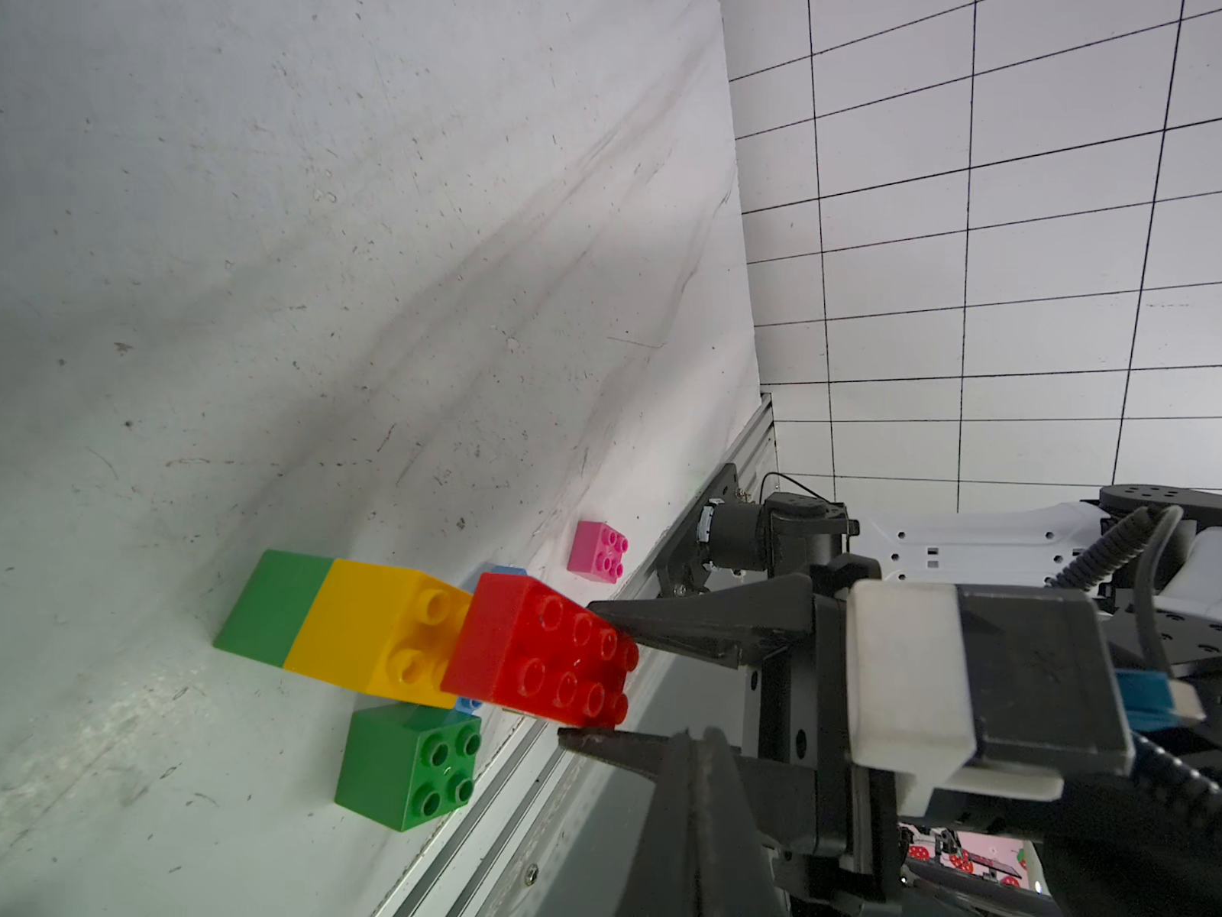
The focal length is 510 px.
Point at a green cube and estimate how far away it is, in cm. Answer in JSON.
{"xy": [404, 781], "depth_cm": 18.7}
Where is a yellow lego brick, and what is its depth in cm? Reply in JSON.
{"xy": [384, 622], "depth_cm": 14.0}
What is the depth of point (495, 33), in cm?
27.2
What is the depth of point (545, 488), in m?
0.312
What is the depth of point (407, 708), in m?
0.209
